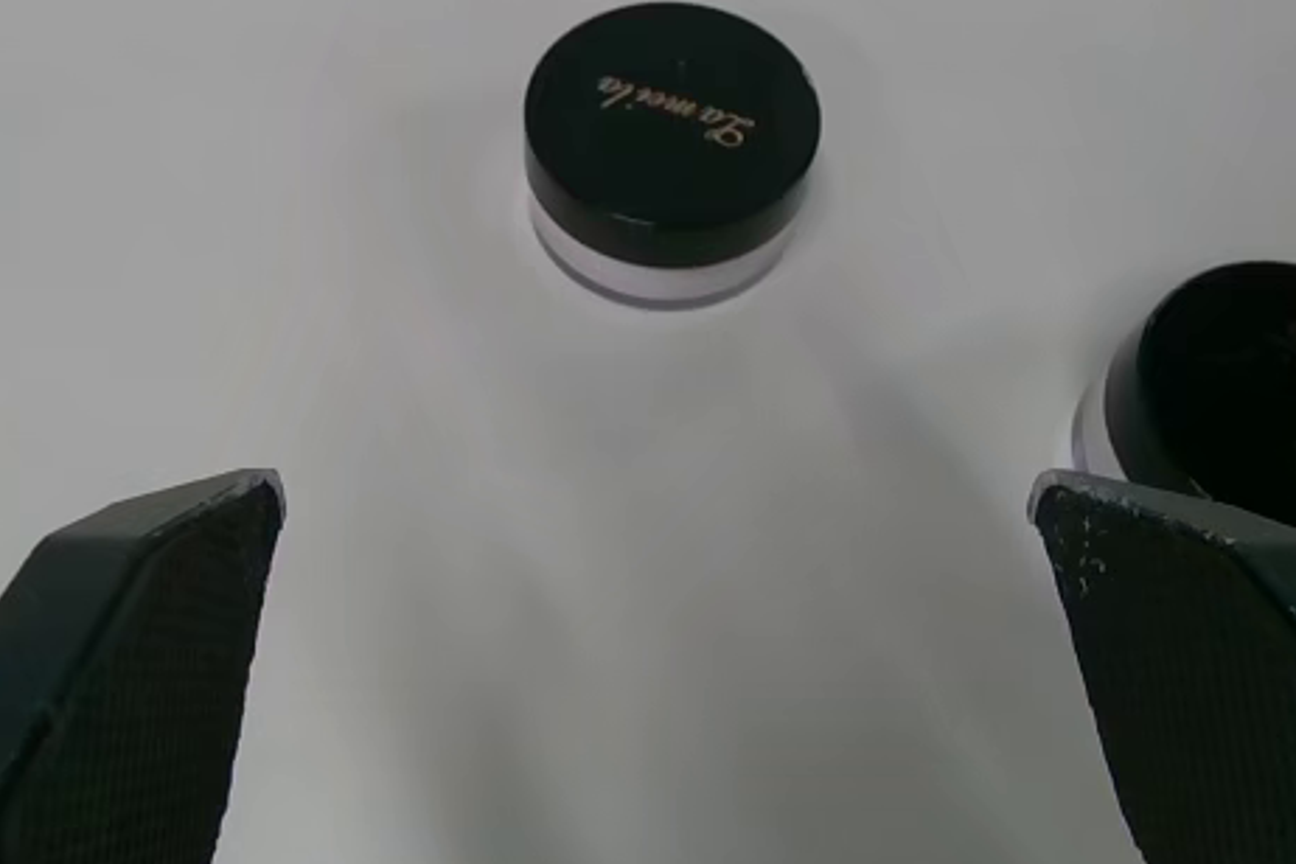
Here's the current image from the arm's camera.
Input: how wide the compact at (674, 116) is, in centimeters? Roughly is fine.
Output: 5
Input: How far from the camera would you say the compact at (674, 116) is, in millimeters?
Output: 196
